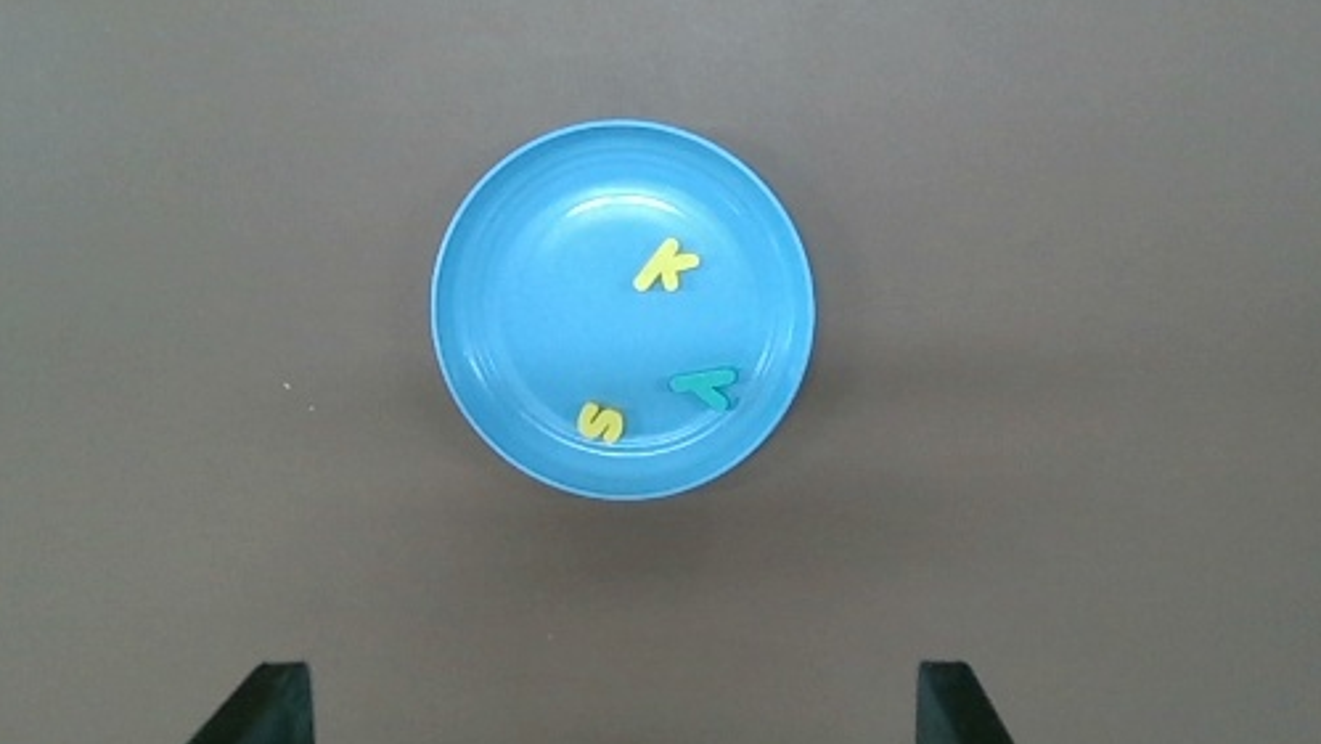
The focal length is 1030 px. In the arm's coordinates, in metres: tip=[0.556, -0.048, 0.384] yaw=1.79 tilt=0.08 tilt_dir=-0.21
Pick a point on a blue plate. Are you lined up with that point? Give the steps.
Blue plate: at (626, 297)
Going straight down, the gripper lands at: (689, 296)
Gap right in the image ~ -0.034 m
Gap up in the image ~ 0.000 m
Image right, in the arm's axes = (cos(yaw), sin(yaw)) = (cos(1.79), sin(1.79)) = (-0.217, 0.976)
Image up, in the arm's axes = (-sin(yaw), cos(yaw)) = (-0.976, -0.217)
Move = gap right * image right + gap up * image up = -0.034 * (-0.217, 0.976) + 0.000 * (-0.976, -0.217) = (0.007, -0.033) m
New position = tip + move = (0.556, -0.048) + (0.007, -0.033) = (0.563, -0.081) m
Distance to move = sqrt(0.007**2 + (-0.033)**2) = 0.034 m
Lined up (within 0.02 m)? 0.034 >= 0.02, so no
